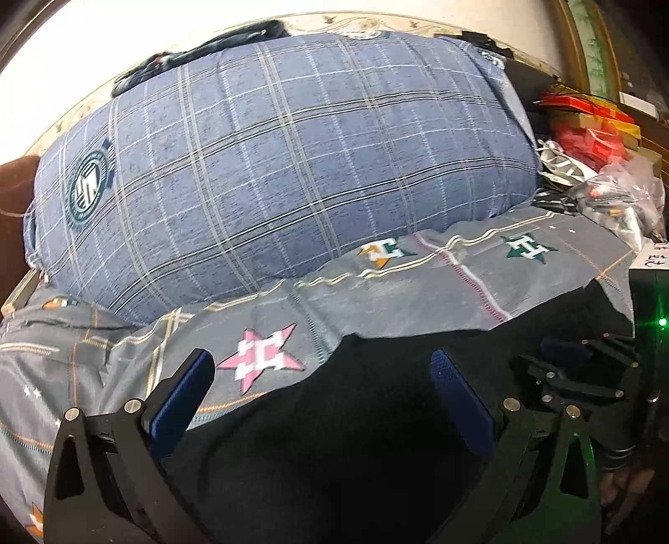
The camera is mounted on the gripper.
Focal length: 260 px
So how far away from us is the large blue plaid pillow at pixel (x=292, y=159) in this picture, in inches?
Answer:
approx. 14.8 inches
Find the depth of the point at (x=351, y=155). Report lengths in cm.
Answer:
approx. 39.1 centimetres
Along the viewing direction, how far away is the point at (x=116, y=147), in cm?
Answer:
approx. 30.8 centimetres
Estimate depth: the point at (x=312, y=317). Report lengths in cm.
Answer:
approx. 30.5 centimetres
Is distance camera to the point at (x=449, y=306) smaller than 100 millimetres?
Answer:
no
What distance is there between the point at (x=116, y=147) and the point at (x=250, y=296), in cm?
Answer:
approx. 37.4 centimetres
